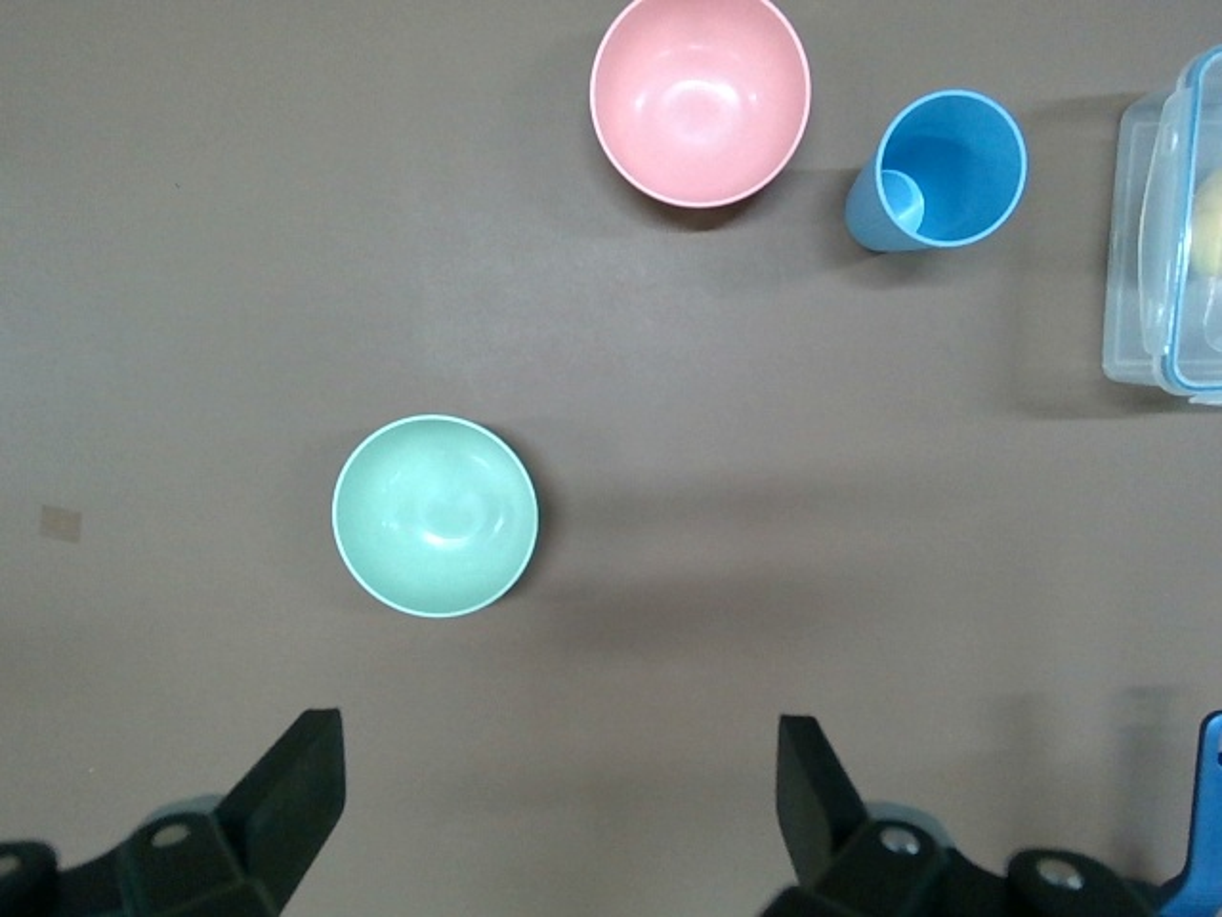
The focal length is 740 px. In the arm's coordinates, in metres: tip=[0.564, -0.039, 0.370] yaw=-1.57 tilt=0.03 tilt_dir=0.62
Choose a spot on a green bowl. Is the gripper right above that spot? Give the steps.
Green bowl: at (434, 507)
Where the gripper would land: (605, 497)
Gap right in the picture ≈ -0.123 m
Gap up in the picture ≈ -0.005 m
Picture right, in the arm's axes = (cos(yaw), sin(yaw)) = (cos(-1.57), sin(-1.57)) = (0.001, -1.000)
Picture up, in the arm's axes = (-sin(yaw), cos(yaw)) = (1.000, 0.001)
Move = gap right · picture right + gap up · picture up = -0.123 · (0.001, -1.000) + (-0.005) · (1.000, 0.001) = (-0.005, 0.123) m
Goal = tip + move = (0.564, -0.039) + (-0.005, 0.123) = (0.559, 0.084) m
Distance to move = √((-0.005)² + 0.123²) = 0.123 m
Lined up (within 0.02 m)? 0.123 ≥ 0.02, so no
